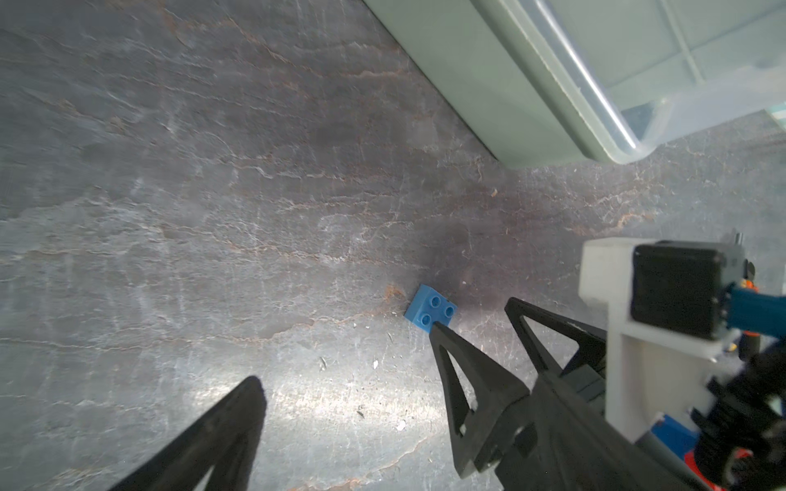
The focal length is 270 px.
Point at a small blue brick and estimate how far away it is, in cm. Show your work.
Location: (430, 309)
Edges: (413, 299), (449, 323)
Span in pixels = √((449 − 413)² + (323 − 299)²) = 43 px
Real span ≈ 3.7 cm
Distance = focal length × real span ÷ span in pixels = 270 × 3.7 ÷ 43 = 23.2 cm
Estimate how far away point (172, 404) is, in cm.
18.3
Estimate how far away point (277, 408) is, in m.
0.206
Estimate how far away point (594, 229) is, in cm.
33.5
